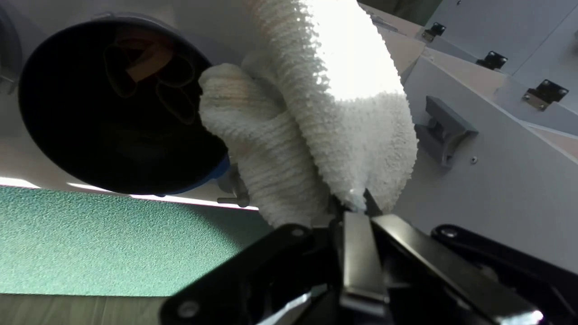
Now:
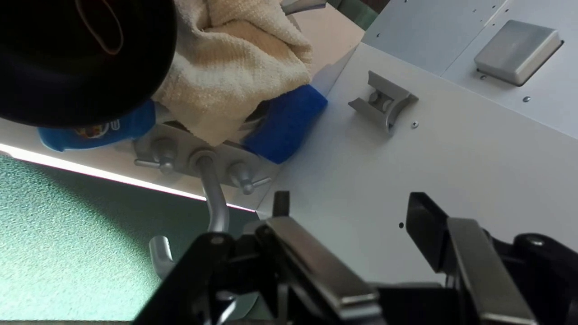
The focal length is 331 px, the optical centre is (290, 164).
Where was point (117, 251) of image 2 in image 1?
[217, 245]
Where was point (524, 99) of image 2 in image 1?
out of view
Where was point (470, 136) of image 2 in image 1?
[530, 185]
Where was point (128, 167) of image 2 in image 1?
[214, 197]
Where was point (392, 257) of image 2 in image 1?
hidden
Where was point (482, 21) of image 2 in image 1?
out of view
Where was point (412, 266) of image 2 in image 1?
hidden
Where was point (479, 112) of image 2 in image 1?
[541, 159]
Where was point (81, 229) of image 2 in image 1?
[188, 230]
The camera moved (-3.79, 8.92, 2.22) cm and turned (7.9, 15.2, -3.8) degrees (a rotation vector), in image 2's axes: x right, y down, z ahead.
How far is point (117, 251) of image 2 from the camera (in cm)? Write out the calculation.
Same point in image 1: (217, 245)
Lens distortion: small
With the camera's turn undone = (217, 245) rotated by (-7.9, -15.2, 3.8) degrees = (102, 298)
Parallax in y = 298 − 251 = 47 px
Pixels from centre = 298 − 164 = 134 px
Depth = (focal length × move down − pixels from centre × move ahead) ÷ parallax = (331 × 8.92 − 134 × 2.22) ÷ 47 = (2952.52 − 297.48) ÷ 47 = 2655.04 ÷ 47 = 56.5 cm
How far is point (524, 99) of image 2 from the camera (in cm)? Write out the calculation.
Same point in image 1: out of view, so can't triangulate
Depth ≈ 51.0 cm
